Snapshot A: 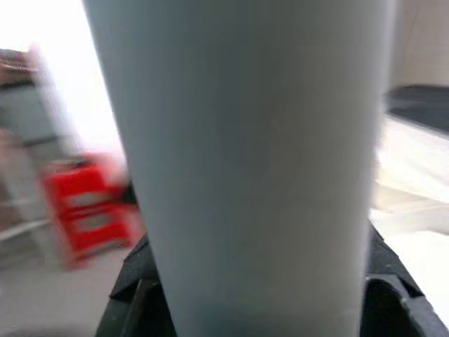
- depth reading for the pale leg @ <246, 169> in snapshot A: 49mm
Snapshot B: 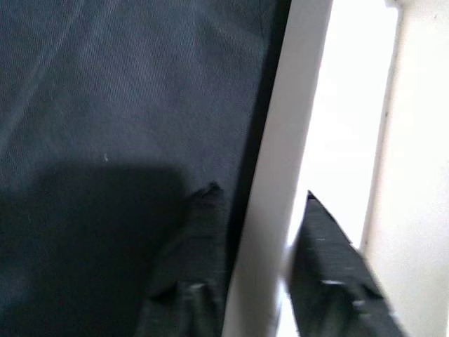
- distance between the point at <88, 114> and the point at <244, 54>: 66mm
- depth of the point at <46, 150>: 91mm
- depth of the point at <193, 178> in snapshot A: 51mm
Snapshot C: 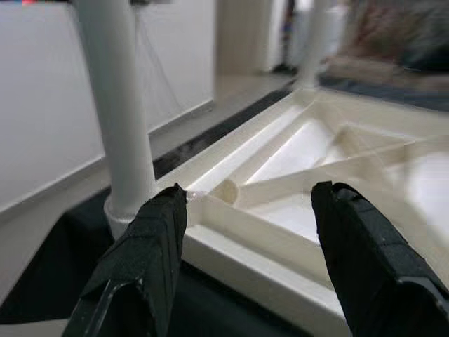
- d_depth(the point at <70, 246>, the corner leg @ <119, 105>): 106mm
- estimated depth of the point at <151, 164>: 231mm
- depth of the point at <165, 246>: 74mm
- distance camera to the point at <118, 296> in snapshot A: 62mm
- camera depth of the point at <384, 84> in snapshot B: 182mm
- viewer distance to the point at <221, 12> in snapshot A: 42mm
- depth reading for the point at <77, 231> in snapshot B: 90mm
